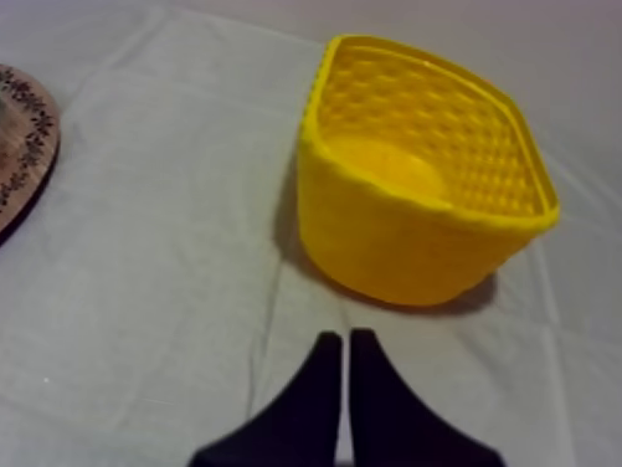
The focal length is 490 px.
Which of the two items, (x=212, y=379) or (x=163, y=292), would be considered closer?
(x=212, y=379)

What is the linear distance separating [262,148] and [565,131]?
0.47 meters

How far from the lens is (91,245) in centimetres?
31.5

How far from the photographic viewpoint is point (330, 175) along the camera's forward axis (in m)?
0.27

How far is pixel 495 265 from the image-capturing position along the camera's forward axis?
311 mm

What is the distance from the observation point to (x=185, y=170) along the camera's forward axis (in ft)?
1.27

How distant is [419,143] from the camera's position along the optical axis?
44.8 centimetres

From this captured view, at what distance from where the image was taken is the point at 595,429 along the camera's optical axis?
298 mm

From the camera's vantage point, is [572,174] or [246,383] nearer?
[246,383]

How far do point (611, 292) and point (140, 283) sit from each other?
428mm

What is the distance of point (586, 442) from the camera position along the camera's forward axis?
0.947ft

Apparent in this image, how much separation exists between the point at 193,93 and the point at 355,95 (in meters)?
0.17

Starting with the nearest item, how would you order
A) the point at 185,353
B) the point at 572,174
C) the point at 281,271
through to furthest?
1. the point at 185,353
2. the point at 281,271
3. the point at 572,174

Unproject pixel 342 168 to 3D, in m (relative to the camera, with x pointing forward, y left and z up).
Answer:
(0.259, -0.017, 0.035)

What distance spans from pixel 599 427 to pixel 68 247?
0.41 meters

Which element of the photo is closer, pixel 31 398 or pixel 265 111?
pixel 31 398

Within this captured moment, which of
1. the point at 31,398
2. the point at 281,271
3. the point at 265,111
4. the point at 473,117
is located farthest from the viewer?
the point at 265,111

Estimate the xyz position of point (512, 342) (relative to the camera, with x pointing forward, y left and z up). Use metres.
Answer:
(0.343, -0.154, -0.085)

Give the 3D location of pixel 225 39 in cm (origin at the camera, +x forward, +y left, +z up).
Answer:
(56.0, 11.0, 24.0)

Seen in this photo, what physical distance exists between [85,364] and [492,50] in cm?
58.4

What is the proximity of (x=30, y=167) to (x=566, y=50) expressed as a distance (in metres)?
0.64

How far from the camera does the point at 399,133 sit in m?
0.45

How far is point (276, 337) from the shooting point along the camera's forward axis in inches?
11.92
